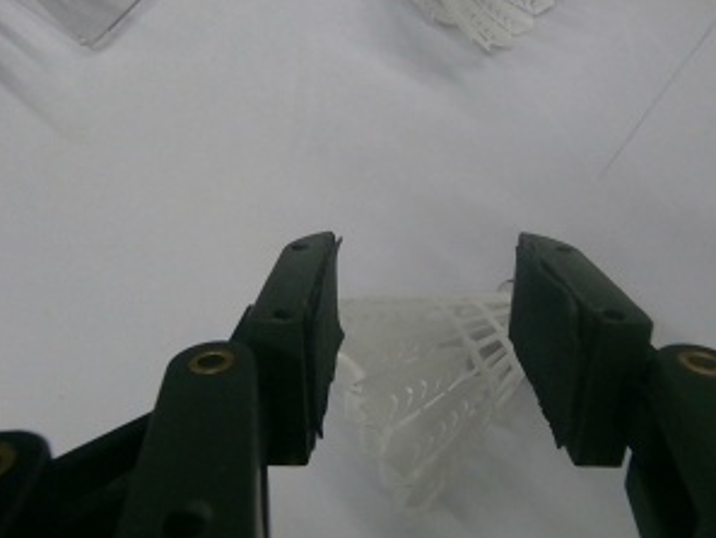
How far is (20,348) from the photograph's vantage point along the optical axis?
0.701 ft

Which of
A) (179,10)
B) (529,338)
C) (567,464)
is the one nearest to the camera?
(529,338)

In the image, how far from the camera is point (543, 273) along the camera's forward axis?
8.7cm

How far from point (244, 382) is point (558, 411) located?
48 millimetres

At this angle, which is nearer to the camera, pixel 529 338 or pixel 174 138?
pixel 529 338

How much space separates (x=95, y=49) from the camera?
269 mm

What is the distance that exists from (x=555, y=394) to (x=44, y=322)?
206 millimetres

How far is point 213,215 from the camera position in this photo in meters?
0.21

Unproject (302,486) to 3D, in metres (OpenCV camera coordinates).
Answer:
(-0.017, 0.067, 0.164)

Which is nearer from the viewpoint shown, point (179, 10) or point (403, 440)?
point (403, 440)

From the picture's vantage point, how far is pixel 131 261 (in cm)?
21.5

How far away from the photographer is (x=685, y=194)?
0.17 meters

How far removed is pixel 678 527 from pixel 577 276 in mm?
38

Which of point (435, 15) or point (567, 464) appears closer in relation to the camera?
point (567, 464)

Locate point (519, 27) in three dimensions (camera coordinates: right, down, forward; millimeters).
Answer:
(65, -97, 205)

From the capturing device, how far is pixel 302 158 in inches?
8.28

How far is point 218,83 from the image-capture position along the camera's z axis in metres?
0.24

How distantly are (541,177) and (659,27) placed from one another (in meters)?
0.08

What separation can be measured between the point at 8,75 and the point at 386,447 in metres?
0.27

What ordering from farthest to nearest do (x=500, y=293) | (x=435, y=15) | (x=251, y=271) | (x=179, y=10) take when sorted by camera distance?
(x=179, y=10) → (x=435, y=15) → (x=251, y=271) → (x=500, y=293)

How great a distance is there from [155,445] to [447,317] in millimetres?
124

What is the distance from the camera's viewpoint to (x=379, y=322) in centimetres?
17.6

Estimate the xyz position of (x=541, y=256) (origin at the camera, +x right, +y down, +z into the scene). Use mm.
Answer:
(33, -2, 91)
